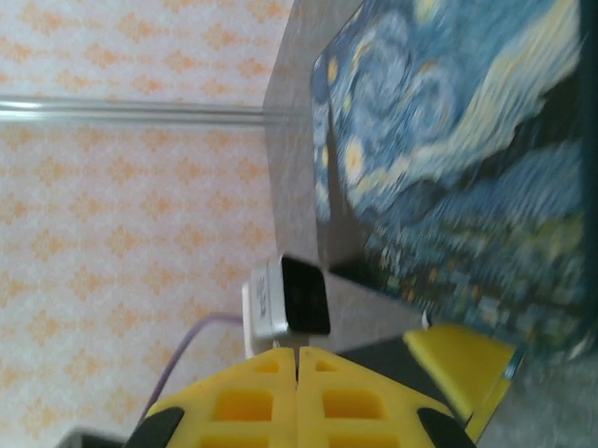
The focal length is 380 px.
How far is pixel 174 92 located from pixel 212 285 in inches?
15.05

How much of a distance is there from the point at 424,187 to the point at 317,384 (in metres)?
0.080

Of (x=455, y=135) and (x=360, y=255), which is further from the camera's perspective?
(x=360, y=255)

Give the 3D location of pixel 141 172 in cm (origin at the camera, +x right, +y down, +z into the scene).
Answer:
(-31.0, -10.1, 74.6)

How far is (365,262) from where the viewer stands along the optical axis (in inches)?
6.86

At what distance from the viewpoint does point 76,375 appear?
0.637 m

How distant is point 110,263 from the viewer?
693 millimetres

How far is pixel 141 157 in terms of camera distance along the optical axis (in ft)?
2.471

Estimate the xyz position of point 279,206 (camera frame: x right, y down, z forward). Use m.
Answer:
(-0.034, -0.030, 0.660)

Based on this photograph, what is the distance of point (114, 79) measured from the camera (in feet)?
2.213

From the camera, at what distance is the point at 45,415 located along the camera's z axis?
24.19 inches

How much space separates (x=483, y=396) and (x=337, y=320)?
292 millimetres

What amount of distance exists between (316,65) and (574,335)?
192mm

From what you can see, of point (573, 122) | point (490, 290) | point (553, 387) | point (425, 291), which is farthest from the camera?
point (553, 387)

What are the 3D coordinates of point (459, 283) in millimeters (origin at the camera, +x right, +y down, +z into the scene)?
(49, 18, 115)

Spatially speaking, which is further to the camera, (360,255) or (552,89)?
(360,255)

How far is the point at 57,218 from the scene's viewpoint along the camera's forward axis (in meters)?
0.687

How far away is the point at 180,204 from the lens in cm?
75.0

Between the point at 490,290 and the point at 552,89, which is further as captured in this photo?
the point at 490,290

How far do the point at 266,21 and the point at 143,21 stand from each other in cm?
18.0

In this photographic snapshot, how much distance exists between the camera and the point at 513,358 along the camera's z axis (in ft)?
0.460

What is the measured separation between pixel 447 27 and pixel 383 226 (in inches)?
2.97

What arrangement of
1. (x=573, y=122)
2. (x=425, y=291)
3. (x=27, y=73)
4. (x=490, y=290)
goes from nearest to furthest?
(x=573, y=122) → (x=490, y=290) → (x=425, y=291) → (x=27, y=73)
